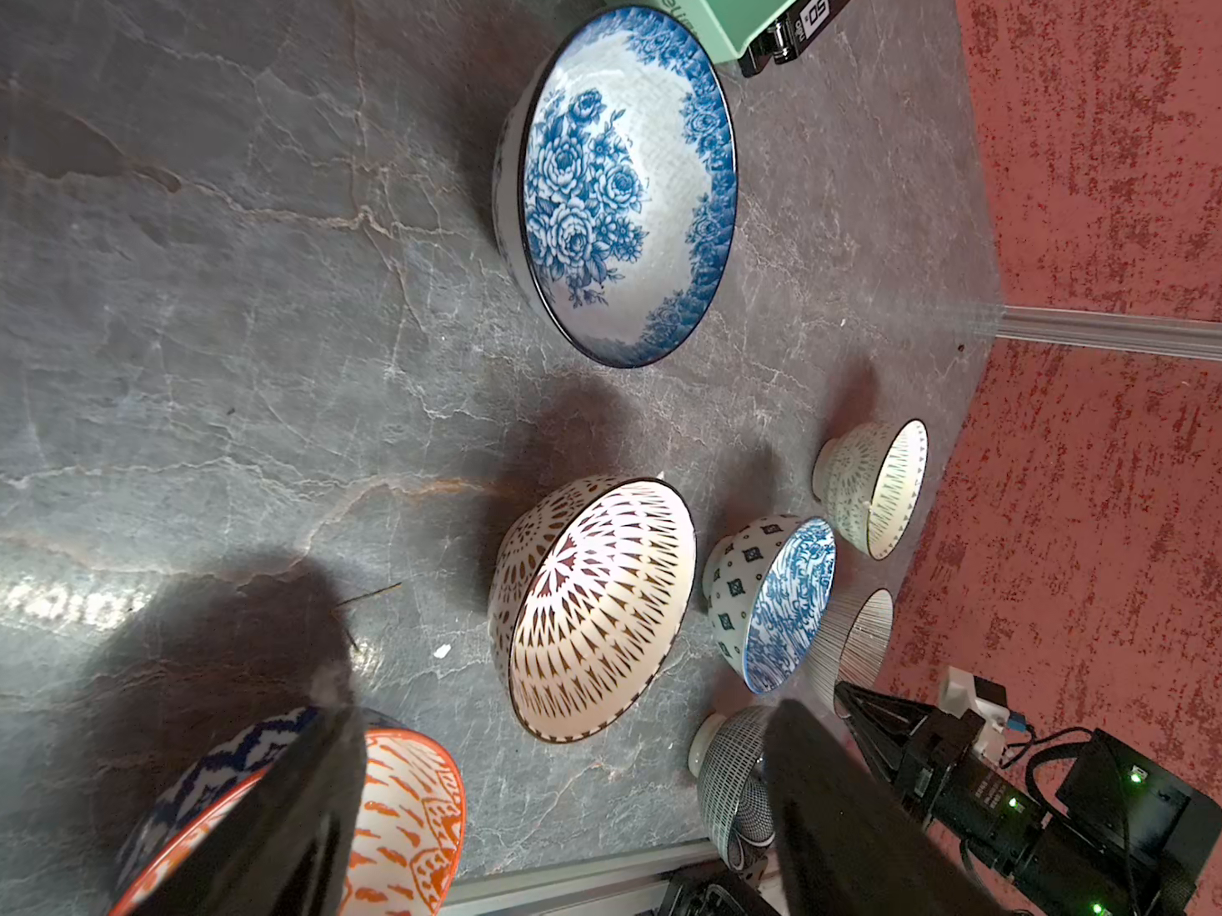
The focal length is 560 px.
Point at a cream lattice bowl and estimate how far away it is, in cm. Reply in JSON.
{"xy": [598, 553], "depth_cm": 29.3}
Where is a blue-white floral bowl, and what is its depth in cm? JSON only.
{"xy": [614, 157], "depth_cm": 25.0}
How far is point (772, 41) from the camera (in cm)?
29.7
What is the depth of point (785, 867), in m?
0.087
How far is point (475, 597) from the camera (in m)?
0.268
